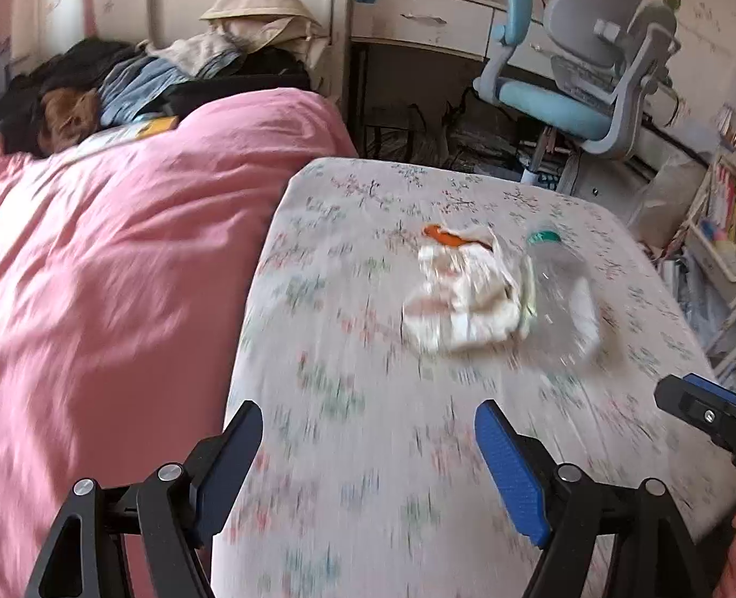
Q: At what distance from the camera does the surface at (536, 315) appear in mm? Number only.
A: 206
Q: Quick one: depth of the surface at (632, 450) in mm? Number only.
A: 174
Q: I want to know how far the surface at (497, 280) is from the camera. I need it in mm. Number only.
A: 233
Q: what is distance of the surface at (282, 406) to the camera
I need it in mm. Number only.
A: 187
Q: What is the distance between the camera and the surface at (233, 81) in mm? Number only.
A: 535
Q: depth from camera for the surface at (474, 409)
I need it in mm. Number only.
A: 199
Q: camera to the surface at (576, 277) distance pls
I need it in mm. Number only.
A: 227
Q: How far is the surface at (497, 280) to the surface at (536, 315) in mm? Number only.
A: 41
